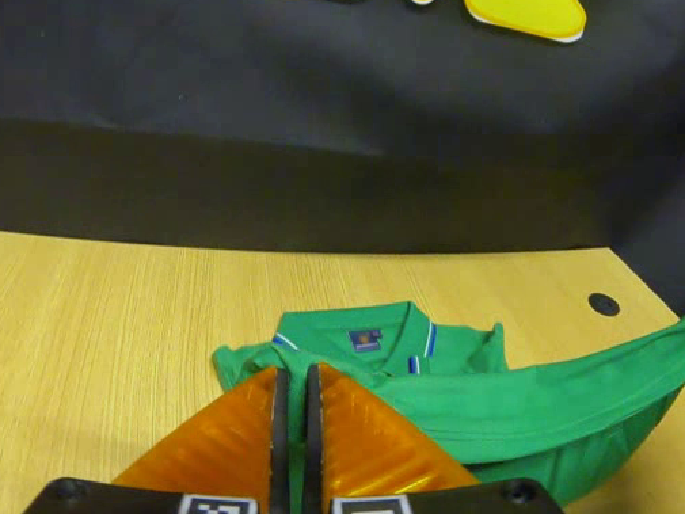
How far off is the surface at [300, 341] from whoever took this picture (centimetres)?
The depth of the surface at [300, 341] is 41.8 centimetres.
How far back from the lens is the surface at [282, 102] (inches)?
The camera is separated from the surface at [282, 102] by 14.6 inches.
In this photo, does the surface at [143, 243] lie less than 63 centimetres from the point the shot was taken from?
yes
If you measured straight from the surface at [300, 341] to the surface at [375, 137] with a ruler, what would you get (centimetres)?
A straight line from the surface at [300, 341] to the surface at [375, 137] would be 24.1 centimetres long.
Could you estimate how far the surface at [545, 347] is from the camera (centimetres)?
Looking through the camera, the surface at [545, 347] is about 47.5 centimetres away.
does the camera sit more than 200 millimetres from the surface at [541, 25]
yes
